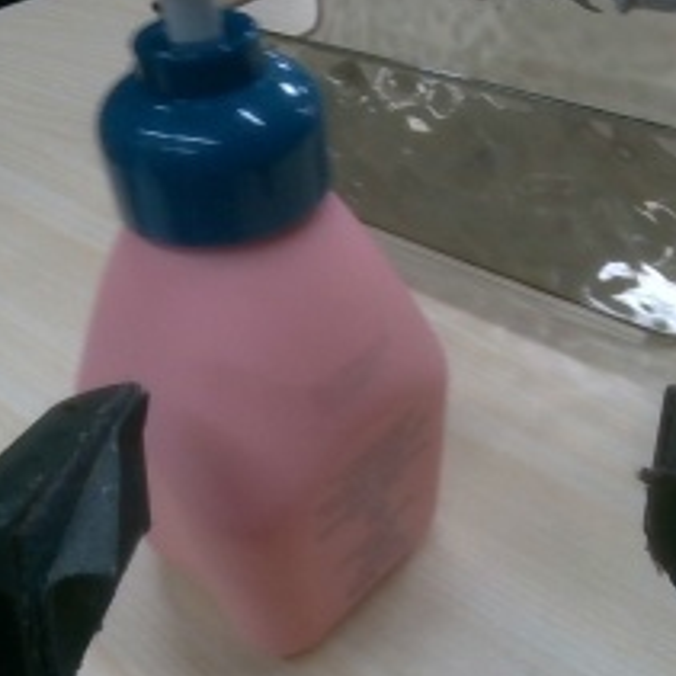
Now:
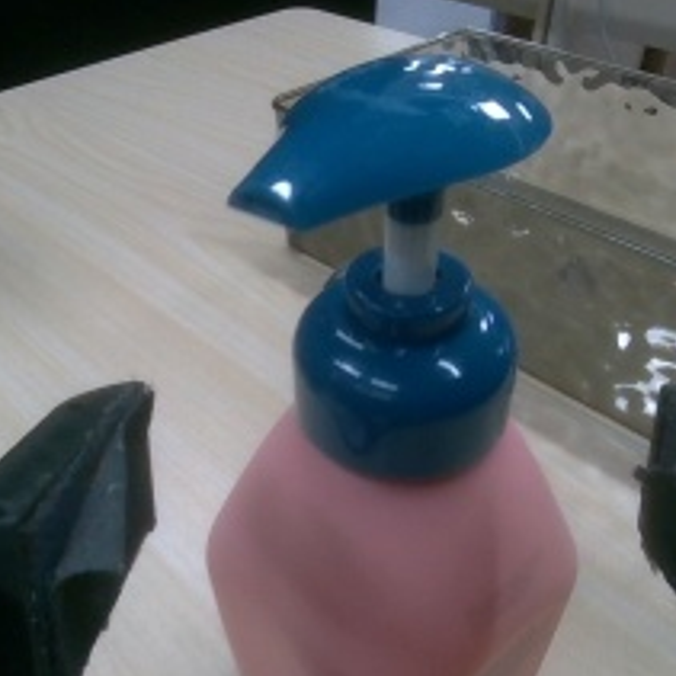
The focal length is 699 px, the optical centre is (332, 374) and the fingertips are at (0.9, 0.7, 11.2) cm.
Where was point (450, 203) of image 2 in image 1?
[337, 76]
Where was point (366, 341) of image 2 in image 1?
[166, 100]
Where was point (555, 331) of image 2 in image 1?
[459, 207]
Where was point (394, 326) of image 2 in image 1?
[187, 74]
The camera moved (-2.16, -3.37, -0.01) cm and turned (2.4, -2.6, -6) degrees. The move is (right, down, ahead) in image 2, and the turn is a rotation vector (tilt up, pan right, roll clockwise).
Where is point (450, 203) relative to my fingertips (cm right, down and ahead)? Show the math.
Same point in image 1: (337, 76)
Lens distortion: small
With the camera's turn undone = (337, 76) rotated by (-2.4, 2.6, 6) degrees = (398, 113)
Disparity in y = 113 - 203 = -90 px
Pixels from centre = 113 - 374 = -261 px
Depth = (focal length * move down - pixels from centre * move ahead) / disparity = (699 * (-3.37) - (-261) * (-0.01)) / (-90) = (-2355.63 - 2.61) / (-90) = -2358.24 / (-90) = 26.2 cm
Right of the camera = (x - centre x) * depth / focal length = (450 - 332) * 26.2 / 699 = 4.4 cm
Down from the camera = (y - centre y) * depth / focal length = (203 - 374) * 26.2 / 699 = -6.4 cm
From the fingertips = (right, down, depth) - fingertips = (4.4, -6.4, 26.2) - (0.9, 0.7, 11.2) = (3.5, -7.1, 15.0) cm
Between the fingers? no
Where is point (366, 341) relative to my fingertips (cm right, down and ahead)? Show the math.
Same point in image 1: (166, 100)
Lens distortion: small
With the camera's turn undone = (166, 100) rotated by (-2.4, 2.6, 6) degrees = (229, 122)
Disparity in y = 122 - 341 = -219 px
Pixels from centre = 122 - 374 = -252 px
Depth = (focal length * move down - pixels from centre * move ahead) / disparity = (699 * (-3.37) - (-252) * (-0.01)) / (-219) = (-2355.63 - 2.52) / (-219) = -2358.15 / (-219) = 10.8 cm
Right of the camera = (x - centre x) * depth / focal length = (366 - 332) * 10.8 / 699 = 0.5 cm
Down from the camera = (y - centre y) * depth / focal length = (341 - 374) * 10.8 / 699 = -0.5 cm
From the fingertips = (right, down, depth) - fingertips = (0.5, -0.5, 10.8) - (0.9, 0.7, 11.2) = (-0.4, -1.2, -0.4) cm
Between the fingers? maybe
